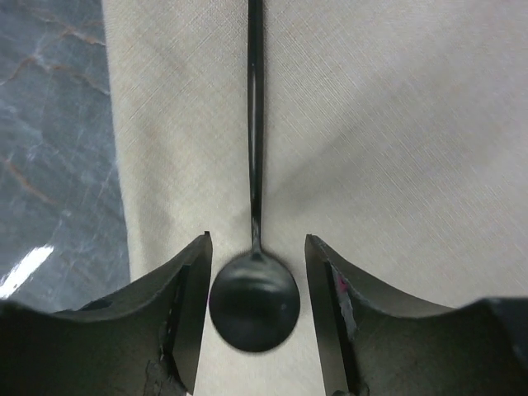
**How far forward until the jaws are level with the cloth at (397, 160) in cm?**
3.5 centimeters

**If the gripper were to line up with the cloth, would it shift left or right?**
right

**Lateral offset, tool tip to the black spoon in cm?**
0.3 centimeters to the left

